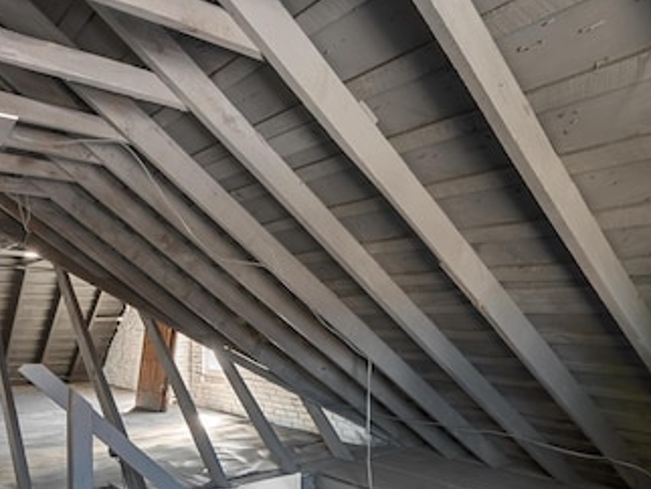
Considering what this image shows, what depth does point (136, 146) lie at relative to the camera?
2.90 metres

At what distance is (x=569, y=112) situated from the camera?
190cm

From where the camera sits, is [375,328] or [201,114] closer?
[201,114]

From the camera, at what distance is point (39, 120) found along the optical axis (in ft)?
8.79

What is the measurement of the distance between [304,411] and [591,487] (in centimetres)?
295

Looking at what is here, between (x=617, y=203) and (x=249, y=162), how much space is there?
4.68ft

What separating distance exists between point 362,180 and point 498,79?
2.99 feet

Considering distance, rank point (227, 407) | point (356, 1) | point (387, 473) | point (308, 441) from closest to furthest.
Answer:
point (356, 1) → point (387, 473) → point (308, 441) → point (227, 407)

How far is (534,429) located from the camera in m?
3.67

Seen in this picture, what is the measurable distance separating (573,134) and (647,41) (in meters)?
0.37

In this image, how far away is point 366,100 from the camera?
2218mm

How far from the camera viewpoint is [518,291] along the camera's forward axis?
2695 millimetres

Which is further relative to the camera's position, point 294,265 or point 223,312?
point 223,312

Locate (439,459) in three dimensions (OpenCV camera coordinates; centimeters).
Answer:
(93, 176, 463)

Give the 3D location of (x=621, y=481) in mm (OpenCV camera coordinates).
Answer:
(1943, 1564, 3687)

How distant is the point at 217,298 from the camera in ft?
13.8

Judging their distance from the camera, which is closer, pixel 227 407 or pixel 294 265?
pixel 294 265

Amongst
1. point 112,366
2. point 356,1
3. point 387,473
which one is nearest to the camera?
point 356,1

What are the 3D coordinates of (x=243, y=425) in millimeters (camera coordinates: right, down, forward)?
(-896, 2009, 6367)

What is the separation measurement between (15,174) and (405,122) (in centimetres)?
264

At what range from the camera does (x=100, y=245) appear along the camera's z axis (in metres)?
4.46

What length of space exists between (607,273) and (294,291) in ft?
5.62

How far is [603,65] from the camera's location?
174cm
